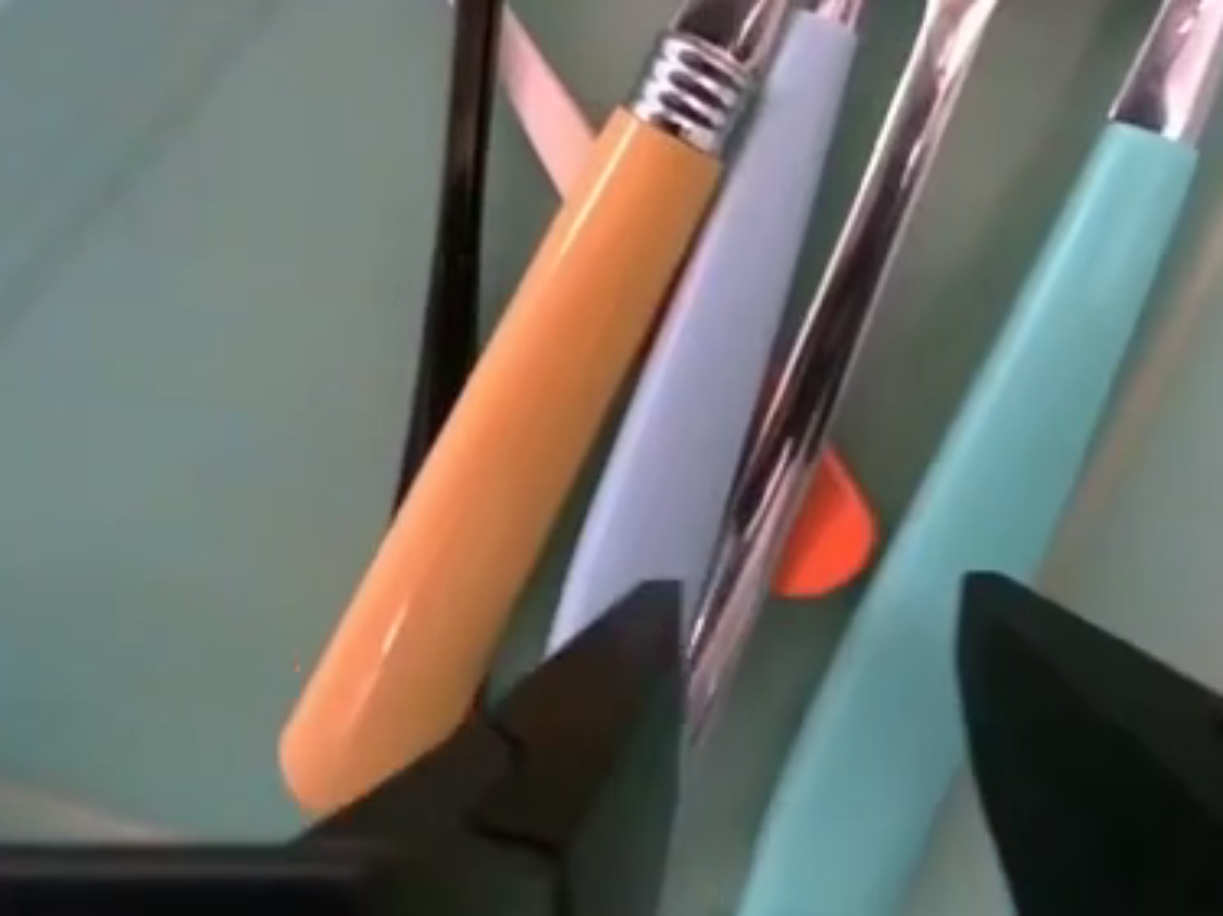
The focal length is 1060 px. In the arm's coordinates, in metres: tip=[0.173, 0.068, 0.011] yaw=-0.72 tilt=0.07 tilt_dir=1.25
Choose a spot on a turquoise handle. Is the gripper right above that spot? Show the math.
Turquoise handle: pixel (980, 526)
Going straight down, the gripper lands at: (813, 541)
Offset right in the picture ~ 0.019 m
Offset up in the picture ~ 0.004 m
Picture right, in the arm's axes = (cos(yaw), sin(yaw)) = (cos(-0.72), sin(-0.72)) = (0.752, -0.659)
Picture up, in the arm's axes = (-sin(yaw), cos(yaw)) = (0.659, 0.752)
Move = offset right * picture right + offset up * picture up = 0.019 * (0.752, -0.659) + 0.004 * (0.659, 0.752) = (0.017, -0.010) m
Target = tip + move = (0.173, 0.068) + (0.017, -0.010) = (0.190, 0.058) m
Distance to move = sqrt(0.017**2 + (-0.010)**2) = 0.01972 m
Lined up (within 0.02 m)? 0.01972 < 0.02, so yes
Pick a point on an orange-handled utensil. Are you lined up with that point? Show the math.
Orange-handled utensil: pixel (474, 458)
Going straight down, the gripper lands at: (813, 541)
Offset right in the picture ~ -0.037 m
Offset up in the picture ~ 0.015 m
Picture right, in the arm's axes = (cos(yaw), sin(yaw)) = (cos(-0.72), sin(-0.72)) = (0.752, -0.659)
Picture up, in the arm's axes = (-sin(yaw), cos(yaw)) = (0.659, 0.752)
Move = offset right * picture right + offset up * picture up = -0.037 * (0.752, -0.659) + 0.015 * (0.659, 0.752) = (-0.018, 0.036) m
Target = tip + move = (0.173, 0.068) + (-0.018, 0.036) = (0.155, 0.104) m
Distance to move = sqrt((-0.018)**2 + 0.036**2) = 0.040 m
Lined up (within 0.02 m)? 0.040 >= 0.02, so no
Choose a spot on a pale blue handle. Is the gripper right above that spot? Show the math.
Pale blue handle: pixel (702, 327)
Going straight down, the gripper lands at: (813, 541)
Offset right in the picture ~ -0.012 m
Offset up in the picture ~ 0.028 m
Picture right, in the arm's axes = (cos(yaw), sin(yaw)) = (cos(-0.72), sin(-0.72)) = (0.752, -0.659)
Picture up, in the arm's axes = (-sin(yaw), cos(yaw)) = (0.659, 0.752)
Move = offset right * picture right + offset up * picture up = -0.012 * (0.752, -0.659) + 0.028 * (0.659, 0.752) = (0.009, 0.029) m
Target = tip + move = (0.173, 0.068) + (0.009, 0.029) = (0.182, 0.097) m
Distance to move = sqrt(0.009**2 + 0.029**2) = 0.030 m
Lined up (within 0.02 m)? 0.030 >= 0.02, so no
